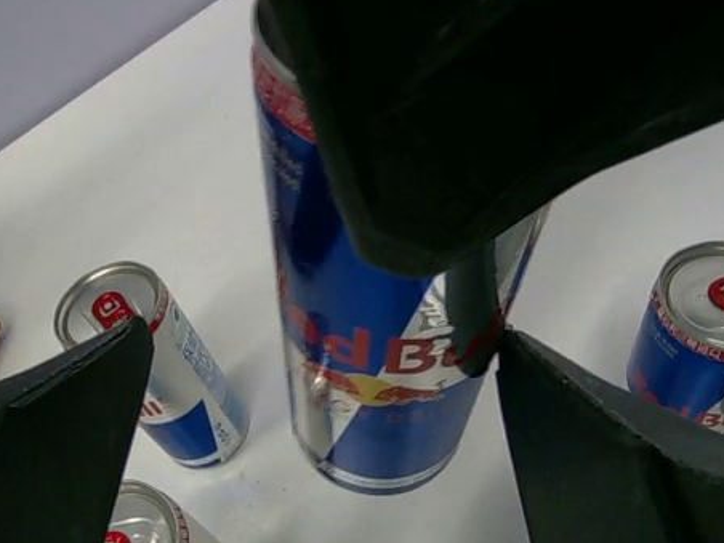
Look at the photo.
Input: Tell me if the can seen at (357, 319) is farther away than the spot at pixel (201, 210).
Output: No.
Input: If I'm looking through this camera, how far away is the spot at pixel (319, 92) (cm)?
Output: Depth: 6.1 centimetres.
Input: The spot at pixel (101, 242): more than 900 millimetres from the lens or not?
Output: No.
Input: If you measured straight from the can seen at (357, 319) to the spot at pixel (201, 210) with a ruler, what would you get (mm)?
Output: Around 426 millimetres.
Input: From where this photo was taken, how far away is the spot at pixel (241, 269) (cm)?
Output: 46.4 centimetres or so.
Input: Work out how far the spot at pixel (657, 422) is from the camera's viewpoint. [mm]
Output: Around 91 millimetres.
